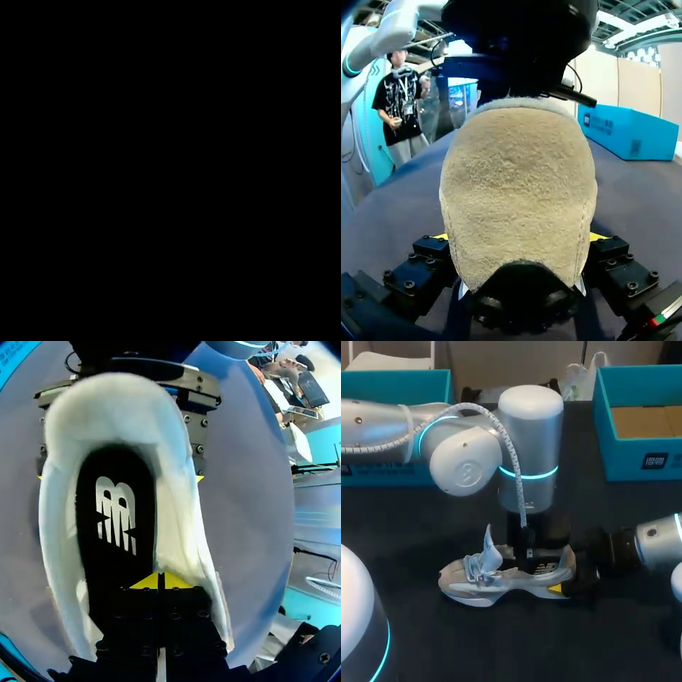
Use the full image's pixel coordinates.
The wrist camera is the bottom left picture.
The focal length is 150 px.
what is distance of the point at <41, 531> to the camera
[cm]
5.9 centimeters

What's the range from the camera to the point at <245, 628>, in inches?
8.6 inches

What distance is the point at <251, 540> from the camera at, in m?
0.205 meters

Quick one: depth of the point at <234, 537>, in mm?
194 millimeters

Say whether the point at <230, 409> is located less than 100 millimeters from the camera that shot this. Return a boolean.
false

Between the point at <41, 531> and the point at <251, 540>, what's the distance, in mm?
246 millimeters

